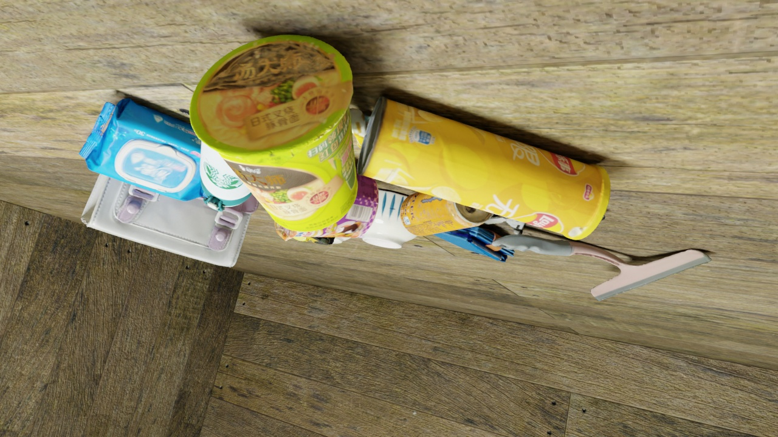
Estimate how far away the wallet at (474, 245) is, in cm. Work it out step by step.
Edge pixels: (443, 232), (512, 256)
Physical span across the view ≈ 11.3 cm
Span in pixels = sqrt((512 - 443)^2 + (256 - 232)^2) = 73 px
Focal length ≈ 560 px
Depth = focal length * physical span / span in pixels = 560 * 11.3 / 73 = 86.7 cm
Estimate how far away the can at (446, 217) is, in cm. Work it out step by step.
Edge pixels: (402, 201), (482, 223)
Physical span across the view ≈ 10.0 cm
Span in pixels = sqrt((482 - 402)^2 + (223 - 201)^2) = 83 px
Depth = focal length * physical span / span in pixels = 560 * 10.0 / 83 = 67.5 cm
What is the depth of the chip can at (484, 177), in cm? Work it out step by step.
Edge pixels: (366, 132), (606, 210)
Physical span across the view ≈ 22.2 cm
Span in pixels = sqrt((606 - 366)^2 + (210 - 132)^2) = 252 px
Depth = focal length * physical span / span in pixels = 560 * 22.2 / 252 = 49.3 cm
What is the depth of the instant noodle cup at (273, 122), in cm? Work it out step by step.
Edge pixels: (287, 35), (289, 229)
Physical span across the view ≈ 14.7 cm
Span in pixels = sqrt((289 - 287)^2 + (229 - 35)^2) = 194 px
Depth = focal length * physical span / span in pixels = 560 * 14.7 / 194 = 42.4 cm
